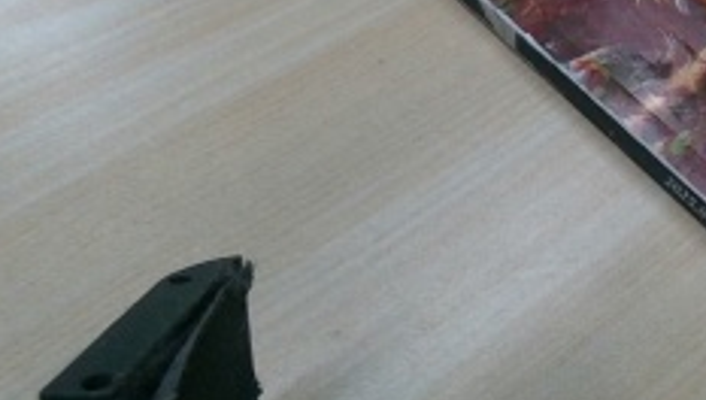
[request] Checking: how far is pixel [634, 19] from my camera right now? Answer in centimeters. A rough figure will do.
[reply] 15 centimeters or so.
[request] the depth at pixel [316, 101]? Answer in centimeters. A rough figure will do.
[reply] The depth is 15 centimeters.
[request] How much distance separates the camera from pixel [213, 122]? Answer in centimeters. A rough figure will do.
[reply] I'd say 15 centimeters.
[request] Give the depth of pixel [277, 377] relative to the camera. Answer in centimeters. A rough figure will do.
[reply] 12 centimeters from the camera.
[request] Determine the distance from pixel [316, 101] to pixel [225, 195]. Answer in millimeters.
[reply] The distance is about 31 millimeters.
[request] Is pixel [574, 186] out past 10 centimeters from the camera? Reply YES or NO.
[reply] YES
